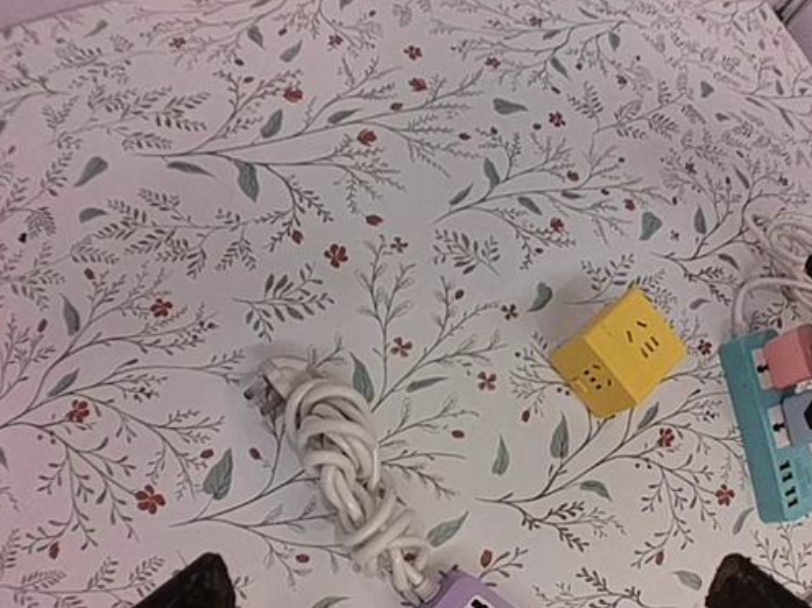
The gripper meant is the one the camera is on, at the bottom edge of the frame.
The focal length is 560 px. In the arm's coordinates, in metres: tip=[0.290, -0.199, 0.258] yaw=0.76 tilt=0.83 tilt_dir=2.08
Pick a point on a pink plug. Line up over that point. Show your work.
Pink plug: at (794, 357)
Where the gripper would land: (369, 538)
Gap right in the picture ≈ 0.312 m
Gap up in the picture ≈ 0.120 m
Picture right, in the arm's axes = (cos(yaw), sin(yaw)) = (cos(0.76), sin(0.76)) = (0.725, 0.689)
Picture up, in the arm's axes = (-sin(yaw), cos(yaw)) = (-0.689, 0.725)
Move = gap right × picture right + gap up × picture up = 0.312 × (0.725, 0.689) + 0.120 × (-0.689, 0.725) = (0.144, 0.302) m
New position = tip + move = (0.290, -0.199) + (0.144, 0.302) = (0.434, 0.103) m
Length of the move = √(0.144² + 0.302²) = 0.335 m
Lined up already (within 0.02 m)? 0.335 ≥ 0.02, so no
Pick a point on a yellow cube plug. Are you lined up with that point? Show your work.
Yellow cube plug: at (623, 354)
Where the gripper would land: (369, 538)
Gap right in the picture ≈ 0.153 m
Gap up in the picture ≈ 0.114 m
Picture right, in the arm's axes = (cos(yaw), sin(yaw)) = (cos(0.76), sin(0.76)) = (0.725, 0.689)
Picture up, in the arm's axes = (-sin(yaw), cos(yaw)) = (-0.689, 0.725)
Move = gap right × picture right + gap up × picture up = 0.153 × (0.725, 0.689) + 0.114 × (-0.689, 0.725) = (0.032, 0.188) m
New position = tip + move = (0.290, -0.199) + (0.032, 0.188) = (0.322, -0.011) m
Length of the move = √(0.032² + 0.188²) = 0.191 m
Lined up (within 0.02 m)? 0.191 ≥ 0.02, so no
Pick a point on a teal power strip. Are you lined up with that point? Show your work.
Teal power strip: at (783, 469)
Where the gripper would land: (369, 538)
Gap right in the picture ≈ 0.323 m
Gap up in the picture ≈ 0.036 m
Picture right, in the arm's axes = (cos(yaw), sin(yaw)) = (cos(0.76), sin(0.76)) = (0.725, 0.689)
Picture up, in the arm's axes = (-sin(yaw), cos(yaw)) = (-0.689, 0.725)
Move = gap right × picture right + gap up × picture up = 0.323 × (0.725, 0.689) + 0.036 × (-0.689, 0.725) = (0.209, 0.249) m
New position = tip + move = (0.290, -0.199) + (0.209, 0.249) = (0.499, 0.050) m
Length of the move = √(0.209² + 0.249²) = 0.325 m
Lined up (within 0.02 m)? 0.325 ≥ 0.02, so no
